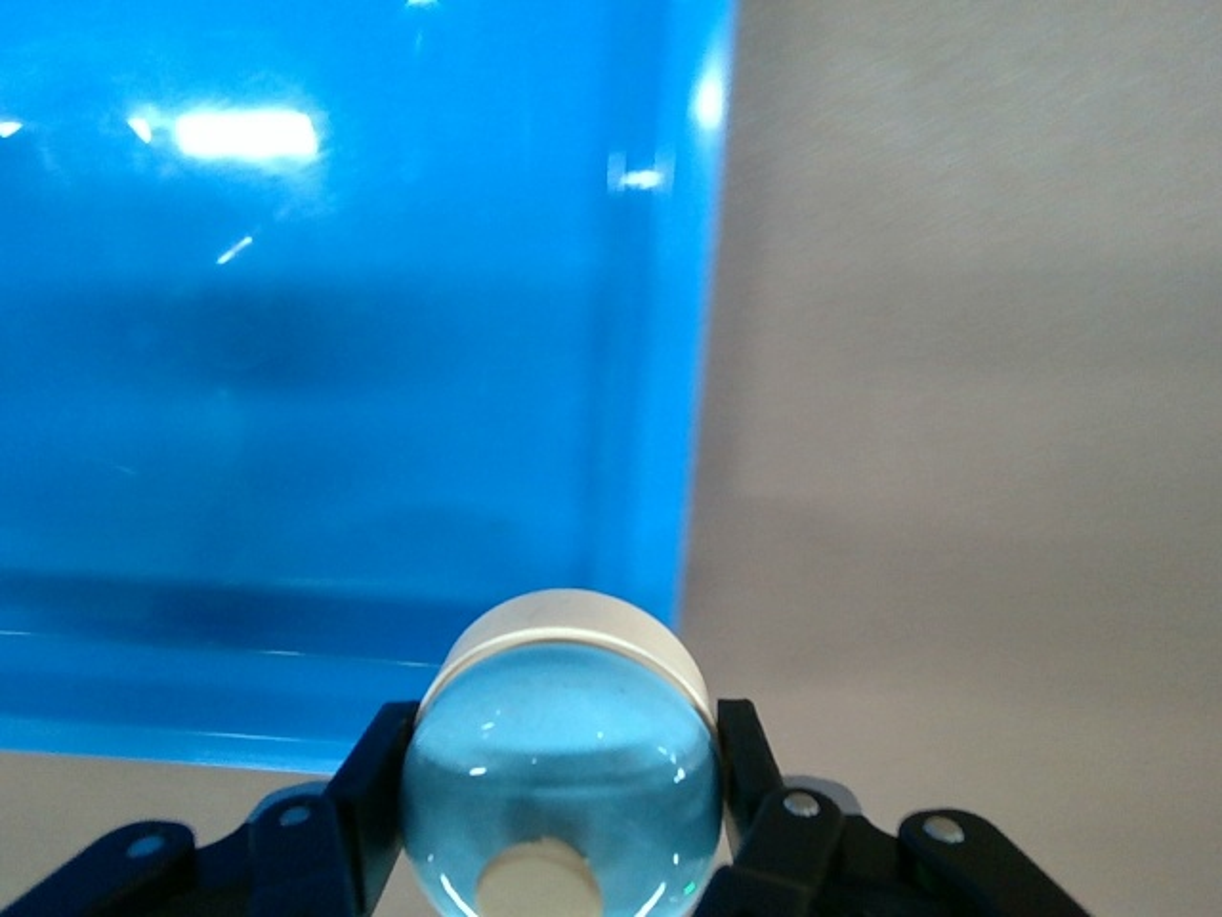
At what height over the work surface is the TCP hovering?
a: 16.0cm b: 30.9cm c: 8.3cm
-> c: 8.3cm
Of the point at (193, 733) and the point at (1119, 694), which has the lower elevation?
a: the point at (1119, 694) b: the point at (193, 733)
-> a: the point at (1119, 694)
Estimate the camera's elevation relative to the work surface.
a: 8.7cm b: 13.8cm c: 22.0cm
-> c: 22.0cm
